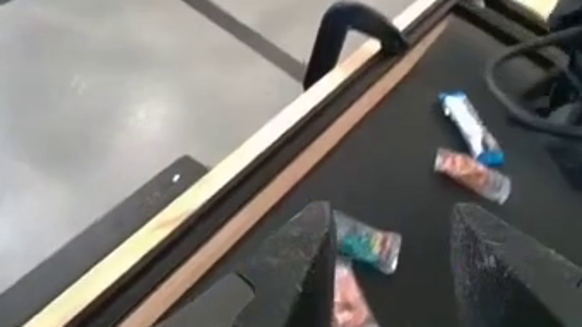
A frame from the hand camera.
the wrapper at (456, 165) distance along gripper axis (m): 0.397
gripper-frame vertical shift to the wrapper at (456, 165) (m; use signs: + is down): 0.155
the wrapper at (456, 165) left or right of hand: right
